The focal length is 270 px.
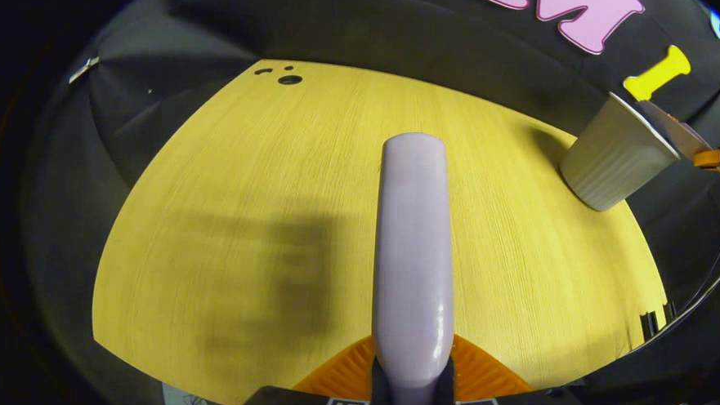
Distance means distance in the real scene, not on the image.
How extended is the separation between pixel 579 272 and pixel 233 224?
0.52 m

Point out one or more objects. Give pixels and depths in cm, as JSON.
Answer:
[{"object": "garbage bin", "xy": [614, 163], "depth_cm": 31.8}, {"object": "desktop", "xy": [230, 245], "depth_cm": 26.9}, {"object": "broom", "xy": [413, 245], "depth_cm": 11.5}]

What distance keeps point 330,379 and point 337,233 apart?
0.22 m

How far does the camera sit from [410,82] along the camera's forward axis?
60.2 cm

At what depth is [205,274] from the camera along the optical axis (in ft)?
0.79

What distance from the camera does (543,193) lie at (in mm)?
409

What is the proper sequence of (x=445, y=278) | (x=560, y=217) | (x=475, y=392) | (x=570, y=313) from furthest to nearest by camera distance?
1. (x=560, y=217)
2. (x=570, y=313)
3. (x=445, y=278)
4. (x=475, y=392)

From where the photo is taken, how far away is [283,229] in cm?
29.2

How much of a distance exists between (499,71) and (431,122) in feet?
0.91

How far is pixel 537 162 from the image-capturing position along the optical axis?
0.47 meters

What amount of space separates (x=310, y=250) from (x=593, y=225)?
0.54 meters

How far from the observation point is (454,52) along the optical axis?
49.5 centimetres

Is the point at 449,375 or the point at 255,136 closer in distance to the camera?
the point at 449,375

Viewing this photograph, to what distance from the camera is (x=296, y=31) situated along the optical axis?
49.6 centimetres

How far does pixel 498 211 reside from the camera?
0.36 meters

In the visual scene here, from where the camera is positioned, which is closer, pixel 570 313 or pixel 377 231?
pixel 377 231

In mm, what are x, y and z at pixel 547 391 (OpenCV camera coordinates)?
(60, 75, 49)

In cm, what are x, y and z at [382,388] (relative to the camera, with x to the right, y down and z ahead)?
(0.5, 8.4, 7.9)
